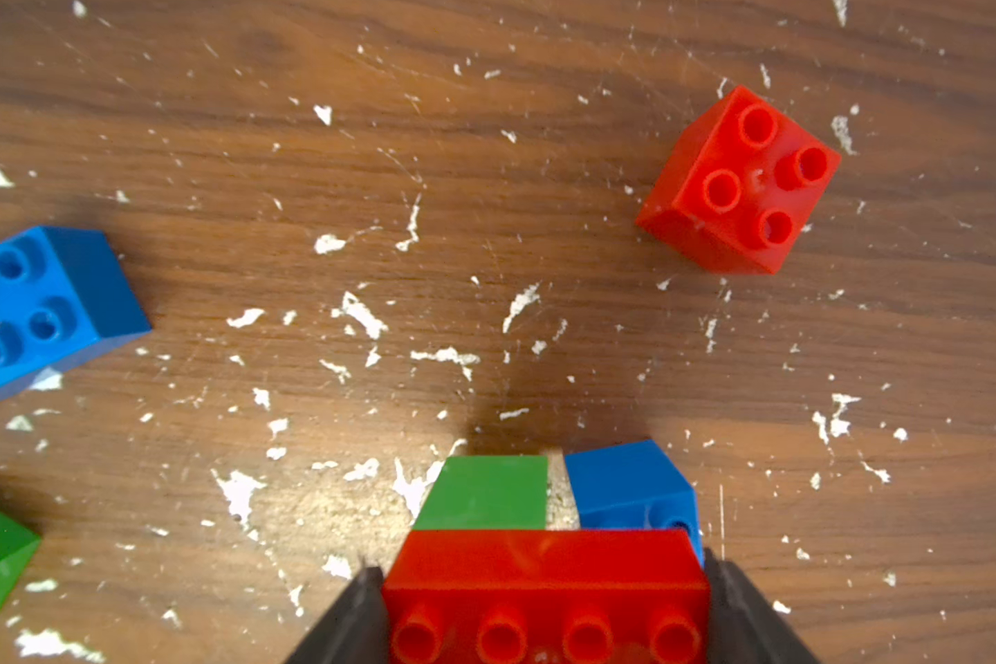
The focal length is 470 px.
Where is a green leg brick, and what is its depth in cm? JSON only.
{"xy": [490, 492], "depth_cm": 12.4}
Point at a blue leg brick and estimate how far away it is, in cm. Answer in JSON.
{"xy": [629, 487], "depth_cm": 12.9}
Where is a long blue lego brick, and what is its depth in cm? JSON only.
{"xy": [29, 308], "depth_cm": 12.5}
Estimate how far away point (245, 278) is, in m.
0.145
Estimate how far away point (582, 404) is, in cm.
15.5
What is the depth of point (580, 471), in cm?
14.4
